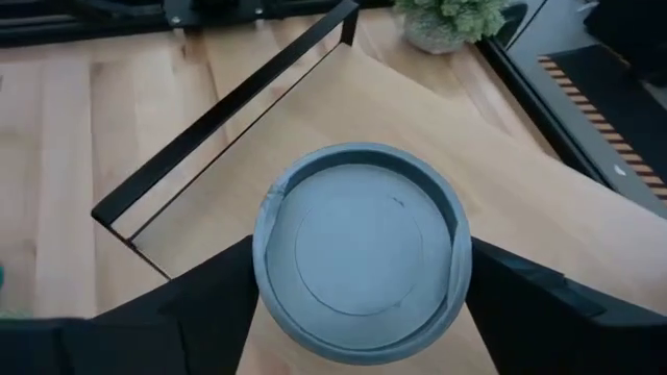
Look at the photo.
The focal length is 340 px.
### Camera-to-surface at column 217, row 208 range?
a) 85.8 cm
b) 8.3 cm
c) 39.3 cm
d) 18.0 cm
d

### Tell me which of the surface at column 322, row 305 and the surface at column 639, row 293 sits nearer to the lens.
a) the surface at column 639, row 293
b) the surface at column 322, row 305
b

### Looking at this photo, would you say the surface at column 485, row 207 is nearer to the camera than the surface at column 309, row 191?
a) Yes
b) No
b

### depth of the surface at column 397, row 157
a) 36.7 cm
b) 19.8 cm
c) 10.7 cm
c

